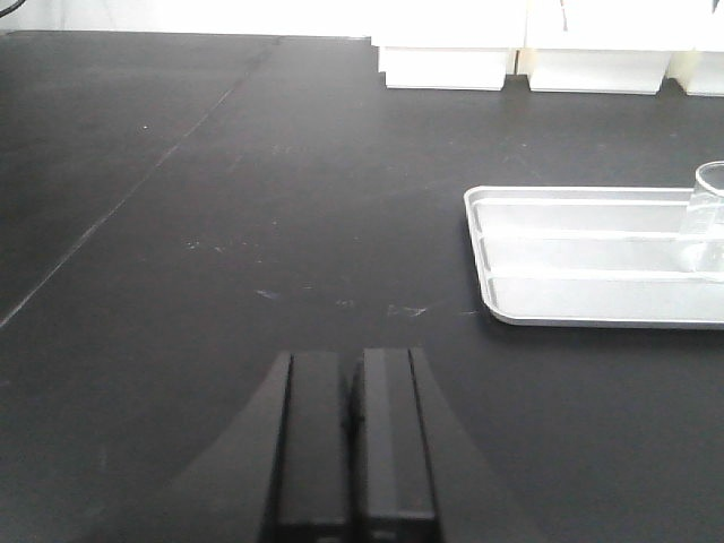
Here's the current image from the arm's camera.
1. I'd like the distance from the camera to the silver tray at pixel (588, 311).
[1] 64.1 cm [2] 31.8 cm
2
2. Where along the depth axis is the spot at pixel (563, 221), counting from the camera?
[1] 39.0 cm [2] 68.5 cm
1
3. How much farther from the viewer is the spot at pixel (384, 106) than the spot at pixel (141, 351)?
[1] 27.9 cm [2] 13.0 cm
1
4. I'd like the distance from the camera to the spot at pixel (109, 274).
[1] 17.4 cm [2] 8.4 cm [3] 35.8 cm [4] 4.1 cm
3
